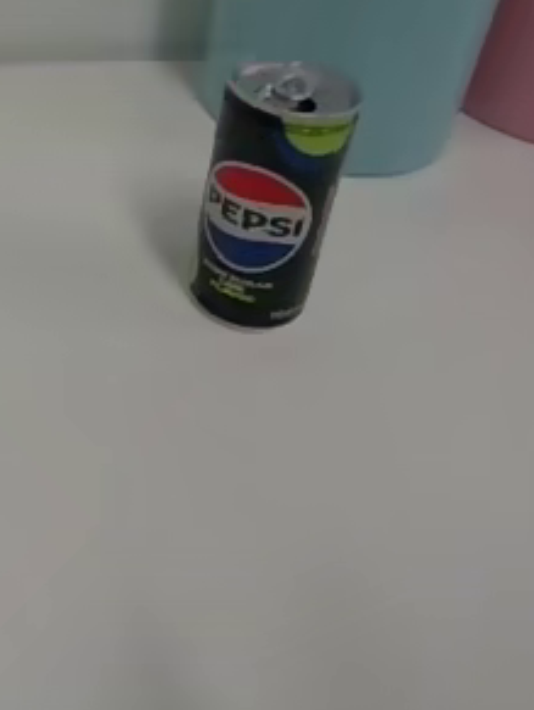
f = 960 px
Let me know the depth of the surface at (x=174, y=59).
22.9 inches

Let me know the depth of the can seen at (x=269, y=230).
14.4 inches

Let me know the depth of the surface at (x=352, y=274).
17.5 inches

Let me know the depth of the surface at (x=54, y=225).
16.9 inches

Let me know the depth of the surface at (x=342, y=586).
12.1 inches

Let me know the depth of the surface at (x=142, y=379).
14.3 inches

